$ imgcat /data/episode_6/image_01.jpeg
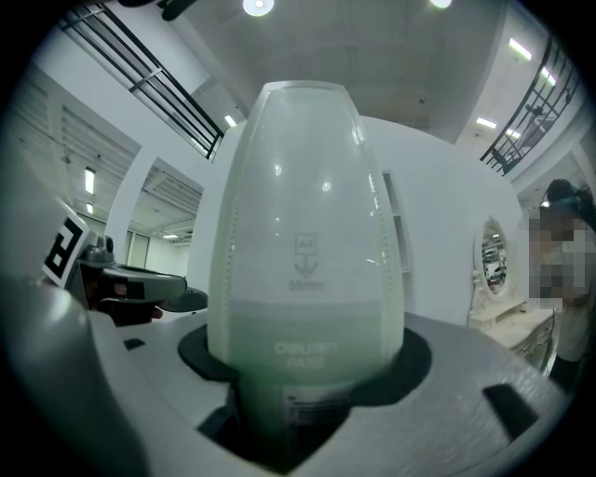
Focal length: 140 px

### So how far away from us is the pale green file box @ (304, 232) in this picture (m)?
It's 0.069 m away.

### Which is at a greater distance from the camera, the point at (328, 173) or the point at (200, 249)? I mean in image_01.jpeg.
The more distant is the point at (200, 249).

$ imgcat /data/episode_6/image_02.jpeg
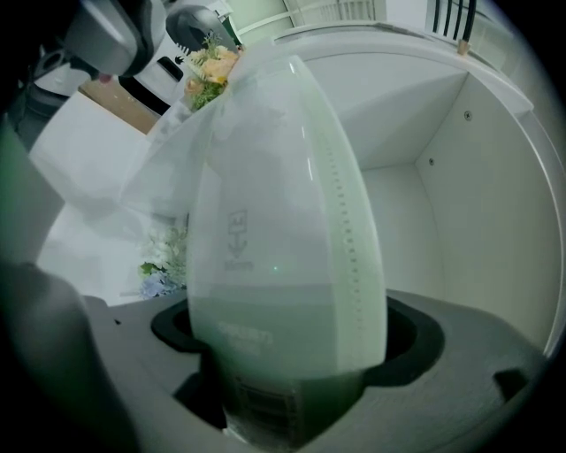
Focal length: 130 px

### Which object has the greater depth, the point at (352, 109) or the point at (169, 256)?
The point at (169, 256) lies farther out.

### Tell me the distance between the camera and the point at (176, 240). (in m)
The point at (176, 240) sits about 0.247 m away.

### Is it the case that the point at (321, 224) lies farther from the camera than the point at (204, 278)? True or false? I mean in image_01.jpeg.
False.

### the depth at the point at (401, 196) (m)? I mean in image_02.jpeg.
About 0.227 m.

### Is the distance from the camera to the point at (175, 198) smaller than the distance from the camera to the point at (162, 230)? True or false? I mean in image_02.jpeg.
True.

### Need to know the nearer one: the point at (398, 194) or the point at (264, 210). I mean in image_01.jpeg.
The point at (264, 210) is closer.

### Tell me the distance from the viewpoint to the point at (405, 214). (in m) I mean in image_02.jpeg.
Approximately 0.218 m.

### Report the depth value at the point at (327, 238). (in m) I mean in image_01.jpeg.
Approximately 0.068 m.

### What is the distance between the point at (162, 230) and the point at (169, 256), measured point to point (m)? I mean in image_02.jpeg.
Looks like 0.289 m.

